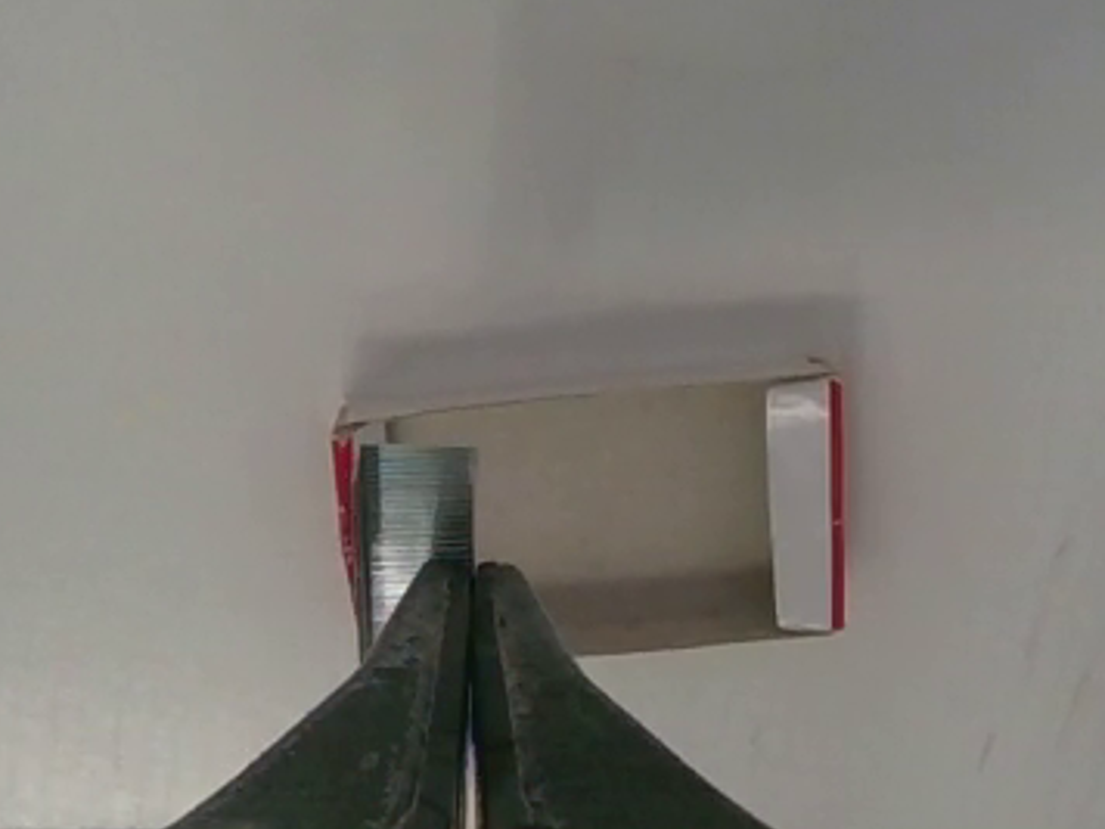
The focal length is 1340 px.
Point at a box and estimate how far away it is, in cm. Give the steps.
Position in the image: (659, 489)
Edges: (583, 383), (609, 652)
Apparent span = √((609 − 583)² + (652 − 383)²) = 270 px
Physical span ≈ 4.0 cm
Distance = focal length × physical span ÷ apparent span = 1340 × 4.0 ÷ 270 = 19.9 cm
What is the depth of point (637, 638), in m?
0.194
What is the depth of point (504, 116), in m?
0.175
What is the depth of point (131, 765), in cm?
20.6
